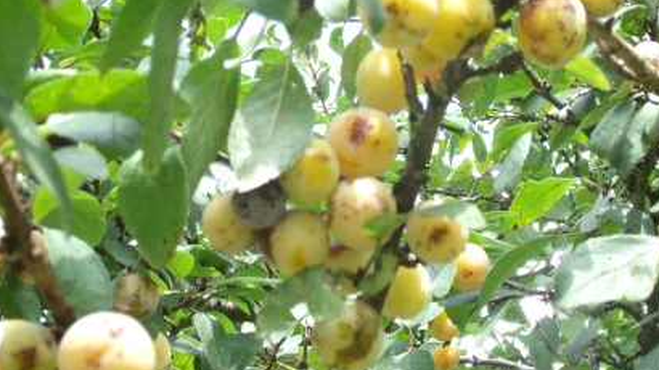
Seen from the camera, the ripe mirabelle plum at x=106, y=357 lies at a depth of thirty-seven centimetres.
